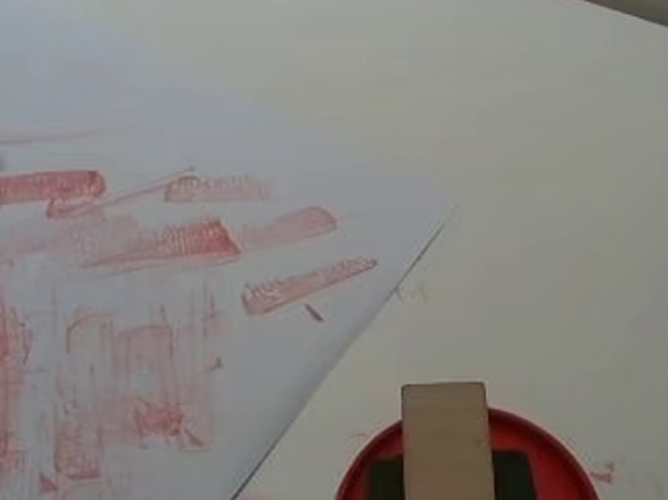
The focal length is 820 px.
Estimate the distance from the camera to the stamp at (445, 453).
a) 8.9 cm b) 15.3 cm c) 26.5 cm
=> b
What's the z-distance of pixel (458, 85) from the camera?
a) 101.2 cm b) 30.9 cm c) 55.9 cm d) 183.2 cm
=> b
If I'm looking through this camera, how far away is pixel (489, 46)?
a) 45.6 cm b) 32.4 cm
=> b
